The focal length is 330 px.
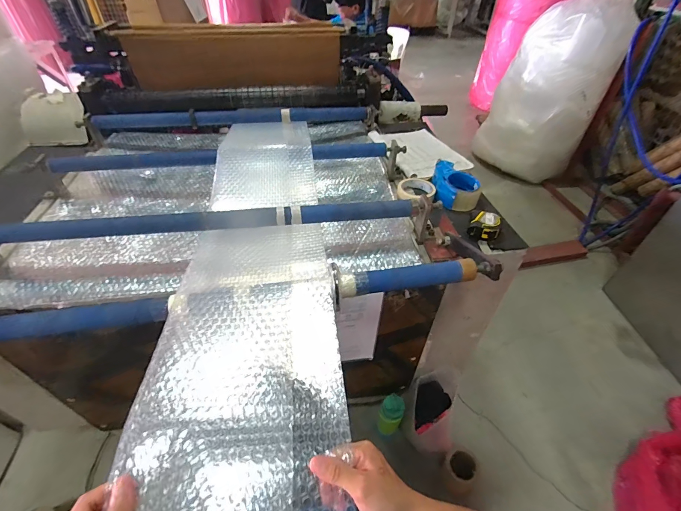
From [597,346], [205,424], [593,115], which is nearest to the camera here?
[205,424]

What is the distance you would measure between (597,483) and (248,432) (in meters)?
1.236

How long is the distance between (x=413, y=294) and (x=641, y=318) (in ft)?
4.626

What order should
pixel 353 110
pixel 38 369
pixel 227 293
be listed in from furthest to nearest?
pixel 353 110 > pixel 38 369 > pixel 227 293

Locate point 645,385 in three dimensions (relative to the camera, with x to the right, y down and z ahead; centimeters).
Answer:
(122.1, 52.0, 132.0)

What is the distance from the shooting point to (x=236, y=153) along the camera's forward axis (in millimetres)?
803

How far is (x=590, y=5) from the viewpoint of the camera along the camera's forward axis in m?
1.719

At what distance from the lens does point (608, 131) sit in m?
2.077

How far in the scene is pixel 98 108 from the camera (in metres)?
0.995

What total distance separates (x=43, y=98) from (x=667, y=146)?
2892 mm

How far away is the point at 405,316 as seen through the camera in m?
0.771

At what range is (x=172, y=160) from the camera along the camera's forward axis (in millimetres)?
970

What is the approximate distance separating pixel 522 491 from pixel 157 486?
117.1 centimetres

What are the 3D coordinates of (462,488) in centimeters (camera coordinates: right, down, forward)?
(36.6, 70.0, 99.0)

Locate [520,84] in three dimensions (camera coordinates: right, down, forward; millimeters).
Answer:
(1132, -1076, 2070)

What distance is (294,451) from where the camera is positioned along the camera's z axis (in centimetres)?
33.9

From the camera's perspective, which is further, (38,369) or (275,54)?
(275,54)

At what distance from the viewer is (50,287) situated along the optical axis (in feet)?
1.989

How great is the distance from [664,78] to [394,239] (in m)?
2.225

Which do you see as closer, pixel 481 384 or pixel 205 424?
pixel 205 424

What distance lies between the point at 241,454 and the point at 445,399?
34.33 inches

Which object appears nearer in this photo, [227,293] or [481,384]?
[227,293]

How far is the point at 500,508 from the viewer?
98.4 cm
